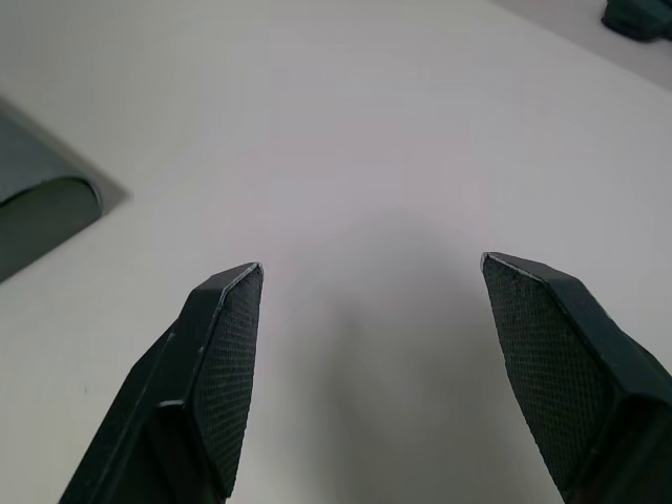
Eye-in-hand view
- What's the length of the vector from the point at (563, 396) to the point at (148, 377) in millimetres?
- 65 millimetres
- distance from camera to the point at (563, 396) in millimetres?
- 67 millimetres
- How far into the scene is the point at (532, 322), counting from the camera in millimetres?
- 77 millimetres
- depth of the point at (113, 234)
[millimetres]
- 181 millimetres
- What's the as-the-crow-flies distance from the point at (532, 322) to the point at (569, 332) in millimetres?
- 11 millimetres
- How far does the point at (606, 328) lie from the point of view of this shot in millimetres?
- 65 millimetres
